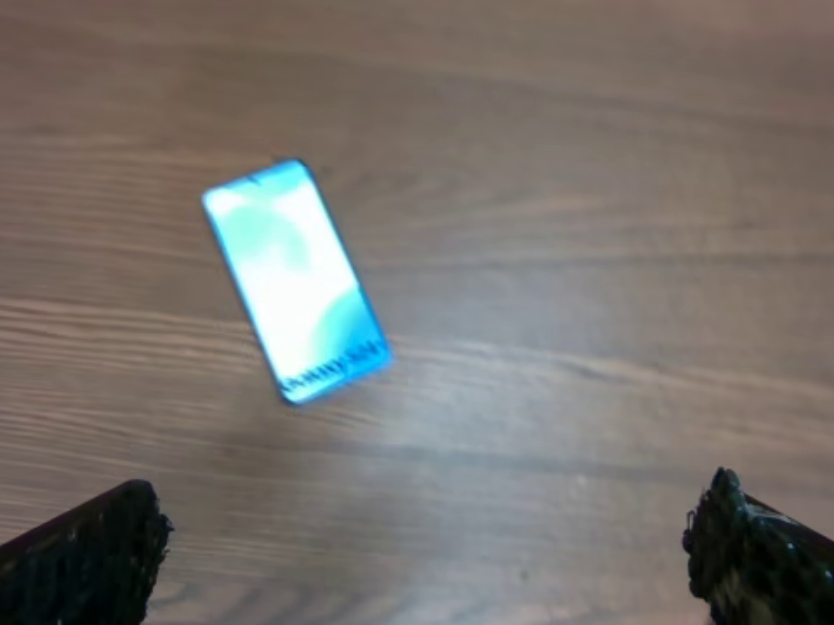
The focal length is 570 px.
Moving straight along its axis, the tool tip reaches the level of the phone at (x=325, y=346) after 25cm.
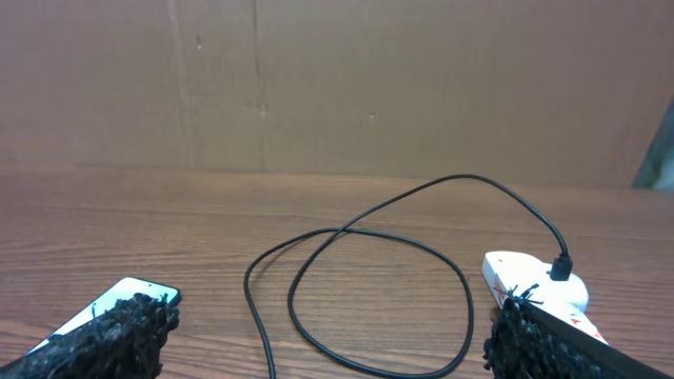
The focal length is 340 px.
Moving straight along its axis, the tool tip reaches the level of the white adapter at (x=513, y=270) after 18cm.
